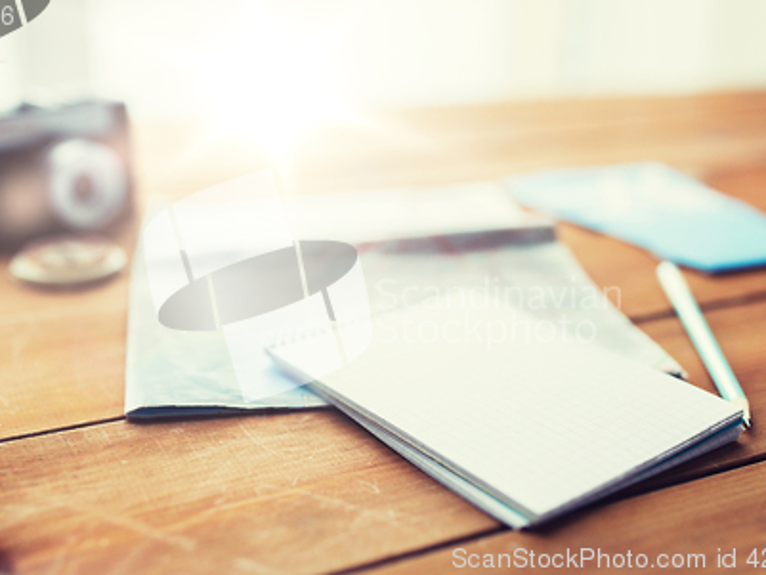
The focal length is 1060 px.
the open notebook tip-to-tip length: 16cm
the camera lens width estimate: 4cm
Euclidean the blue boarding pass at (667, 216)–the open notebook at (514, 409): 22cm
sensor-to-black camera at (37, 174) distance: 50cm
estimated depth of the small round object on table: 48cm
the camera lens depth (from camera): 51cm
